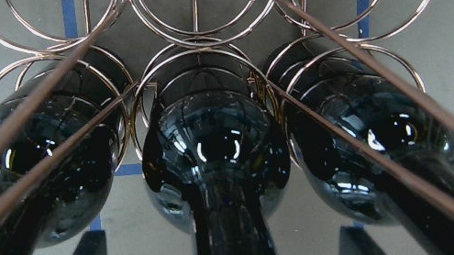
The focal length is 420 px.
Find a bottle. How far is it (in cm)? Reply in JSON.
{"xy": [216, 158], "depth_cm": 17.5}
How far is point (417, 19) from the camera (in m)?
0.344
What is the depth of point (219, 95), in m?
0.202
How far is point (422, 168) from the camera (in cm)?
16.3
